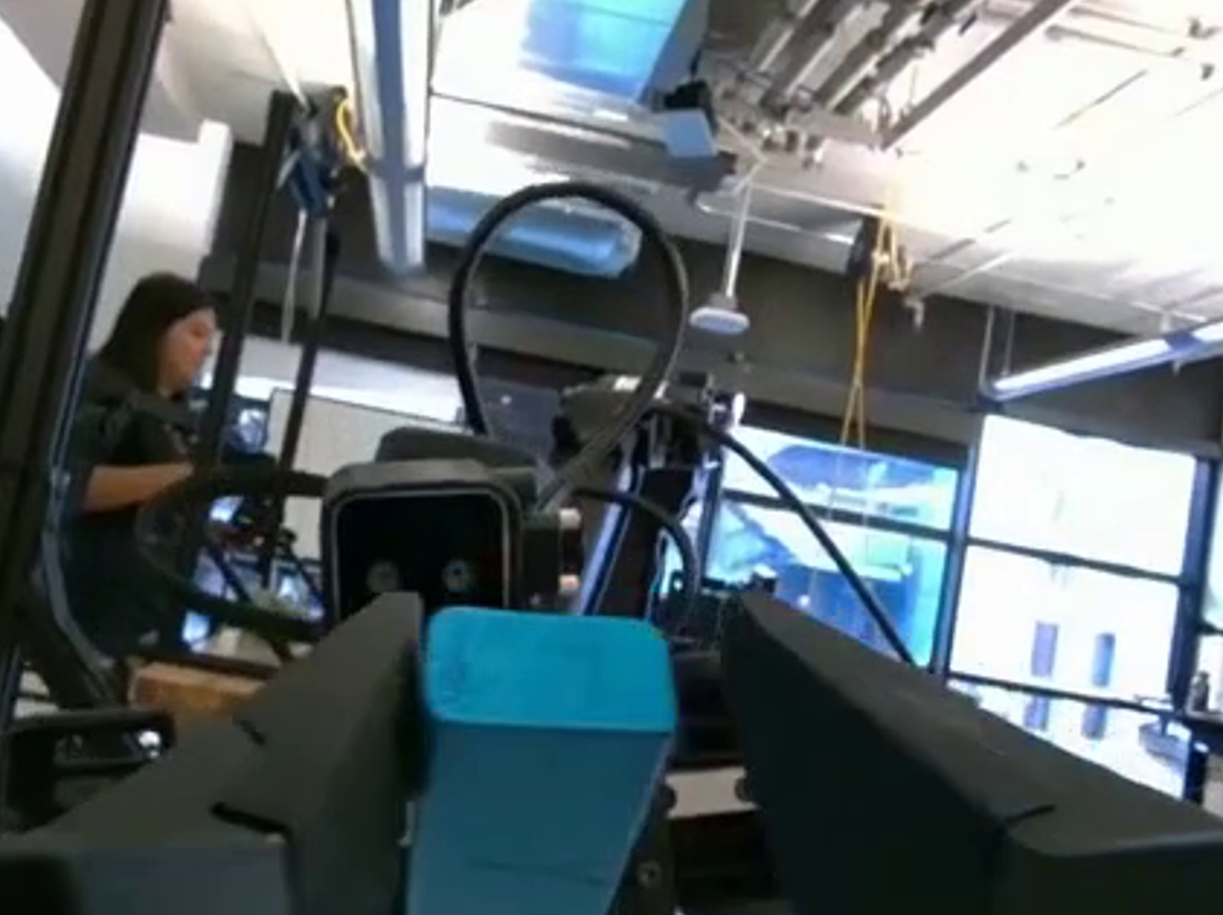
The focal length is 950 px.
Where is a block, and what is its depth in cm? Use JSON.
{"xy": [541, 733], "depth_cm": 8.9}
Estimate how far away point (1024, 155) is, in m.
3.389
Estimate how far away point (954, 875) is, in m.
0.065
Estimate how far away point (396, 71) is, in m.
2.230
